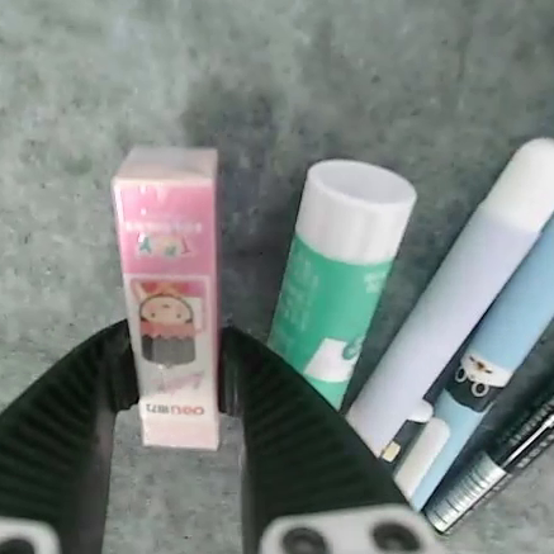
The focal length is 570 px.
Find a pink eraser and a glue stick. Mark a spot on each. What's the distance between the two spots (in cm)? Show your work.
Pink eraser: pixel (166, 246), depth ≈ 10.2 cm
Glue stick: pixel (341, 265), depth ≈ 10.8 cm
Difference in the image plane ≈ 3.3 cm
Depth difference = 10.8 − 10.2 = 0.6 cm
Total distance = √(difference in the image plane² + depth difference²) = √(3.3² + 0.6²) = 3.4 cm
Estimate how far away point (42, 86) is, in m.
0.116
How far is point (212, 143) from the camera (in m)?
0.119
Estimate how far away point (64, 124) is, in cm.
12.0
